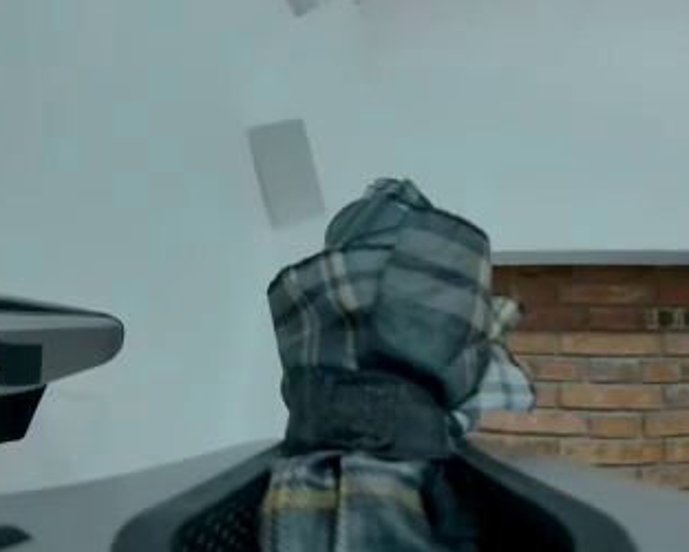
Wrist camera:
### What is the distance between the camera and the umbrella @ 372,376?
approx. 8.9 centimeters

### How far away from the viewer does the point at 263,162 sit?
approx. 72.0 centimeters

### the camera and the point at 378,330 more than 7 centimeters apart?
yes

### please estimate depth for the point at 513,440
approx. 61.8 centimeters

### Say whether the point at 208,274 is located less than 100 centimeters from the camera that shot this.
yes

